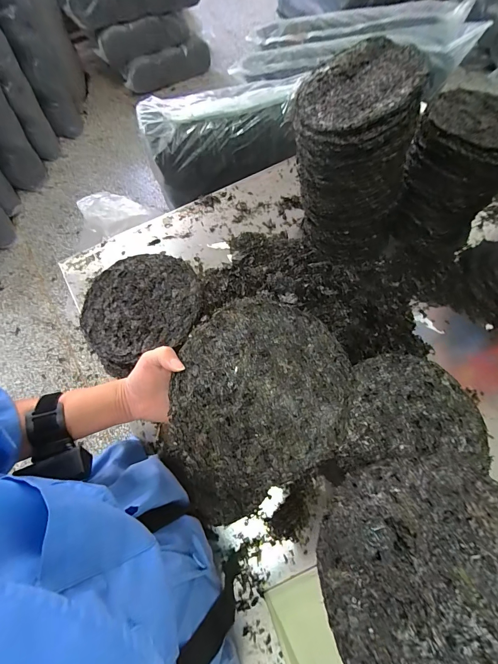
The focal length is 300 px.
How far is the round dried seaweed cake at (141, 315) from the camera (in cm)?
50.2
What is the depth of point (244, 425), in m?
0.326
